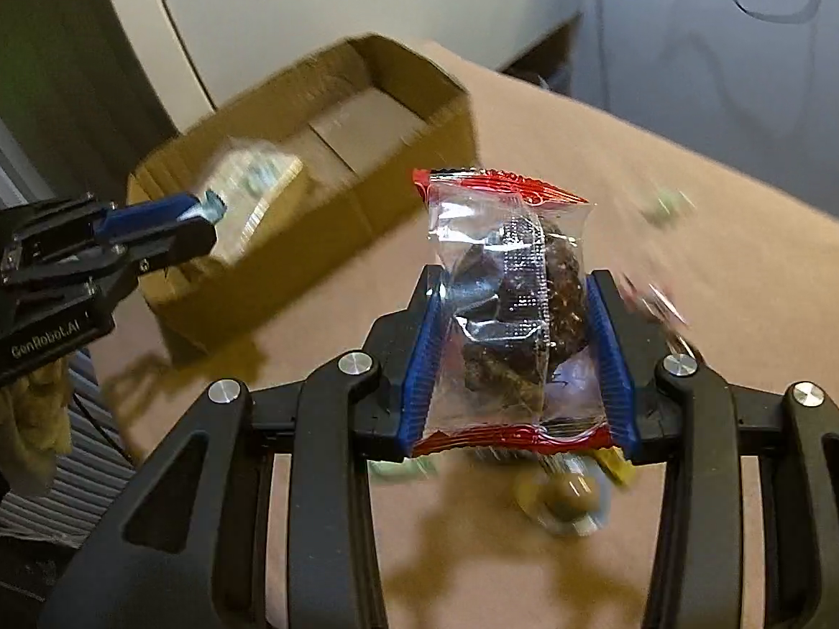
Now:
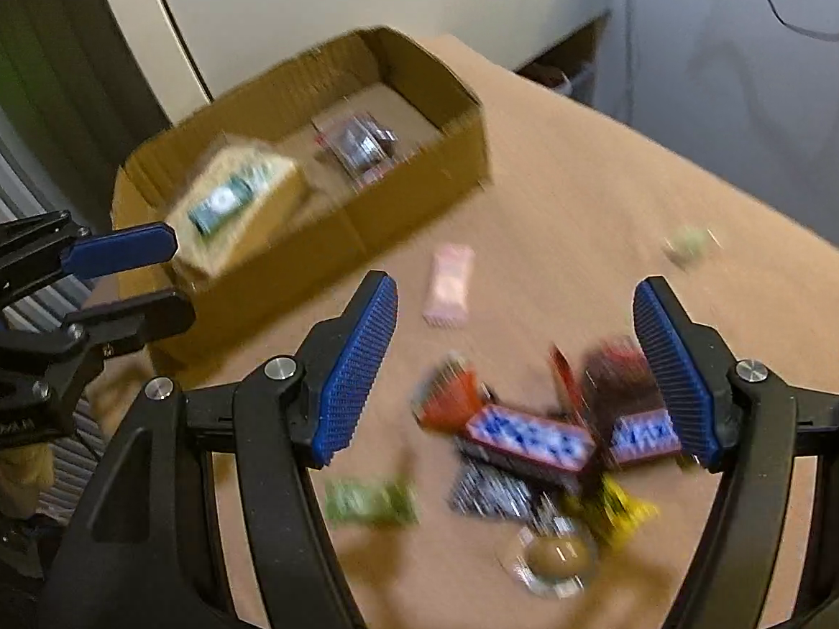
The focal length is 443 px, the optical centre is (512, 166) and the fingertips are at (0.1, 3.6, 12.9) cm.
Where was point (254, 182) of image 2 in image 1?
[263, 178]
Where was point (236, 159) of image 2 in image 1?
[244, 159]
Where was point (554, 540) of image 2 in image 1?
[567, 477]
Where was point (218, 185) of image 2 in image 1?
[229, 183]
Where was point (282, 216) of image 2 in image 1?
[292, 207]
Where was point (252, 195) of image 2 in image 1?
[262, 190]
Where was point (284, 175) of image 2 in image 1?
[290, 171]
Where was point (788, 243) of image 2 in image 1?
[760, 202]
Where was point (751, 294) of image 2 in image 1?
[726, 245]
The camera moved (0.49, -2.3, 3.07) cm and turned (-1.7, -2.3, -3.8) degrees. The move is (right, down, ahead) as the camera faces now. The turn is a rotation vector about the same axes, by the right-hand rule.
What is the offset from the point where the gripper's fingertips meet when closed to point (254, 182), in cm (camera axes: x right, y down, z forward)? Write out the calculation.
In image 1: (263, 178)
Lens distortion: too large to triangulate
Depth ≈ 26.0 cm
Right of the camera ≈ -17.2 cm
Down from the camera ≈ 1.0 cm
Offset = (right, down, depth) − fingertips = (-17.2, 1.0, 26.0) − (0.1, 3.6, 12.9) = (-17.3, -2.6, 13.1) cm
If I closed now, would that point be between the fingertips? no
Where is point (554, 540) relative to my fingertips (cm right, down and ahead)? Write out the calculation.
In image 1: (567, 477)
Lens distortion: too large to triangulate
Depth ≈ 14.8 cm
Right of the camera ≈ 2.0 cm
Down from the camera ≈ 17.2 cm
Offset = (right, down, depth) − fingertips = (2.0, 17.2, 14.8) − (0.1, 3.6, 12.9) = (1.9, 13.6, 1.9) cm
If I closed now, would that point be between the fingertips? no
